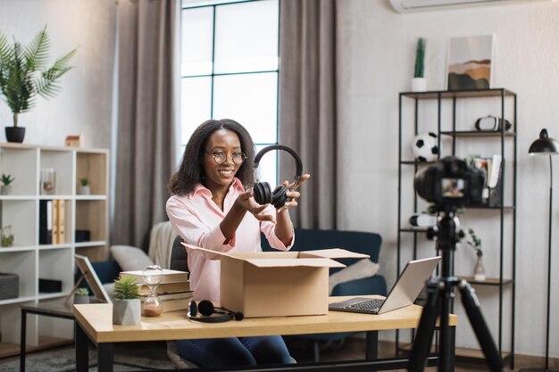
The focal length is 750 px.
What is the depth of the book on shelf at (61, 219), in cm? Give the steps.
Opposite edges: (61, 199), (61, 244)
Actual size ≈ 30.2 cm
Size in pixels = 244 - 199 = 45 px
Distance from the camera = focal length * actual size / size in pixels = 750 * 30.2 / 45 = 503.3 cm
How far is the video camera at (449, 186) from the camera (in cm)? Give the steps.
Opposite edges: (413, 183), (486, 183)
Actual size ≈ 17.7 cm
Size in pixels = 486 - 413 = 73 px
Distance from the camera = focal length * actual size / size in pixels = 750 * 17.7 / 73 = 181.8 cm
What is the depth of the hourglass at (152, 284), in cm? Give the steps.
Opposite edges: (152, 265), (152, 316)
Actual size ≈ 15.0 cm
Size in pixels = 316 - 265 = 51 px
Distance from the camera = focal length * actual size / size in pixels = 750 * 15.0 / 51 = 220.6 cm
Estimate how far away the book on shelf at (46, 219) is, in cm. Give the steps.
Opposite edges: (46, 200), (45, 244)
Actual size ≈ 29.9 cm
Size in pixels = sqrt((46 - 45)^2 + (244 - 200)^2) = 44 px
Distance from the camera = focal length * actual size / size in pixels = 750 * 29.9 / 44 = 509.7 cm
